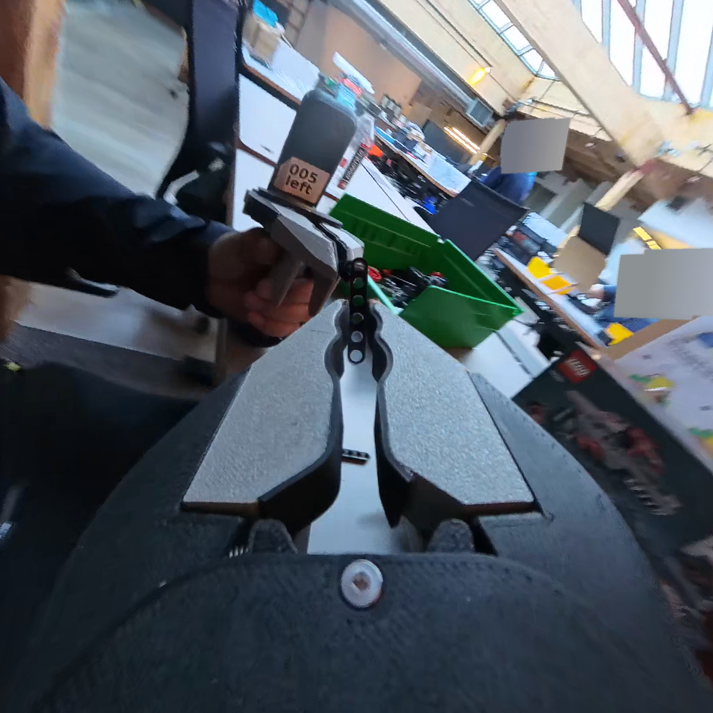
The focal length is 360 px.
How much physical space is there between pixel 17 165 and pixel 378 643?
423 mm

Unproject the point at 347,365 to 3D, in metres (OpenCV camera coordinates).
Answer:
(-0.010, 0.007, 0.383)

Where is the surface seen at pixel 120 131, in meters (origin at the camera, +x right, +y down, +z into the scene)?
(-1.570, -1.508, 2.307)

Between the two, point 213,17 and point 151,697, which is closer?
point 151,697

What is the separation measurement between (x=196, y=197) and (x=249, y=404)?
1.172 m

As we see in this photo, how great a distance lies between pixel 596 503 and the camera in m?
0.066

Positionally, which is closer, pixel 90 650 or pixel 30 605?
pixel 90 650

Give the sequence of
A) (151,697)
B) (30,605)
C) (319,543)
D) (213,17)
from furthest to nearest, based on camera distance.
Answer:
(213,17) → (30,605) → (319,543) → (151,697)

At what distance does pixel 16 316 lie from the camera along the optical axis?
101.3 centimetres

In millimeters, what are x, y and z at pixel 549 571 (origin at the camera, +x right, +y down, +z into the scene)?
(30, 33, 56)

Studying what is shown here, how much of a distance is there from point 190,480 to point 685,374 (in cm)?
61.0

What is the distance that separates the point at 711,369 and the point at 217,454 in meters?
0.618

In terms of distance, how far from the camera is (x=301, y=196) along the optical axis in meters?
0.303

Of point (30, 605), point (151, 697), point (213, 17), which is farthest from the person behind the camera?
point (213, 17)

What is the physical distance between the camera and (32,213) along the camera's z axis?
1.001 feet

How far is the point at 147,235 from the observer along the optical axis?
31.2 centimetres

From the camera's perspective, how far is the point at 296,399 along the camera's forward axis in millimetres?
87

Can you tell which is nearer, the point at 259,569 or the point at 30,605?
the point at 259,569

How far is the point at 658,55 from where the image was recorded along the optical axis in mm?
4720

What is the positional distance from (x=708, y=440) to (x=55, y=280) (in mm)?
746

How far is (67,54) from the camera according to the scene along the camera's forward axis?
2761mm

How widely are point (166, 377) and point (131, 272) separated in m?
0.972

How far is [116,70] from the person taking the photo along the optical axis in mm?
3175
